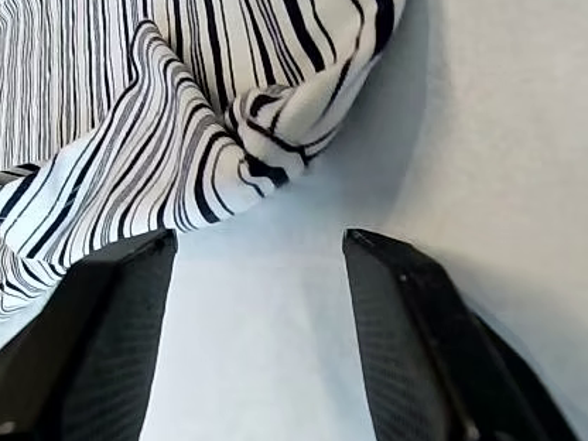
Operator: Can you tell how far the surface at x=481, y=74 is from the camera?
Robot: 3.4 in
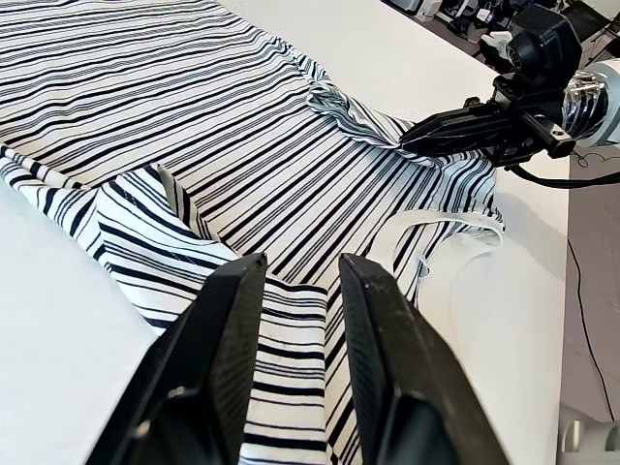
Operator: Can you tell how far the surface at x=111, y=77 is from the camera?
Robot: 8.6 in
